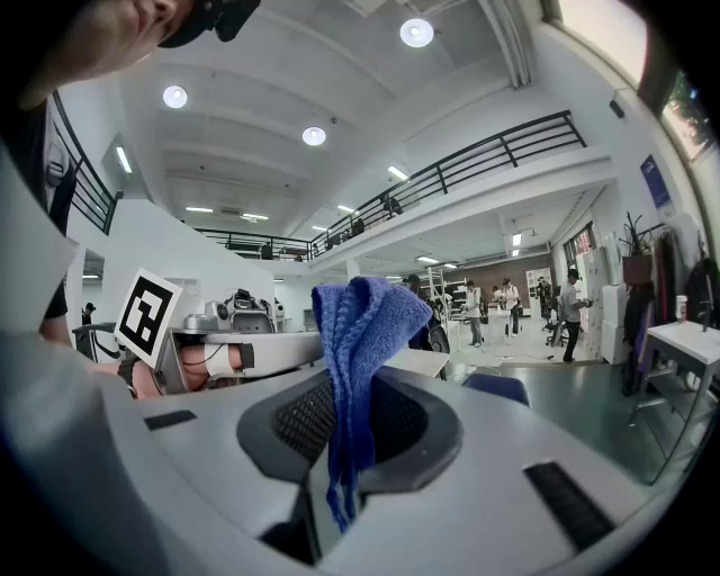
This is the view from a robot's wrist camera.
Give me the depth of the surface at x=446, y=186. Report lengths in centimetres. Its depth is about 273.4 centimetres.
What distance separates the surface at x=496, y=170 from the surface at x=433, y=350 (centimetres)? I get 308.4 centimetres.
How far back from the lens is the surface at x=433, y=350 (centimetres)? It's roughly 208.7 centimetres from the lens.
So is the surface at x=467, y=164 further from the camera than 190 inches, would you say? no
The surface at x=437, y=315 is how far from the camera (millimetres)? About 2226 millimetres.
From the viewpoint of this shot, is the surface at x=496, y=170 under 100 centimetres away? no
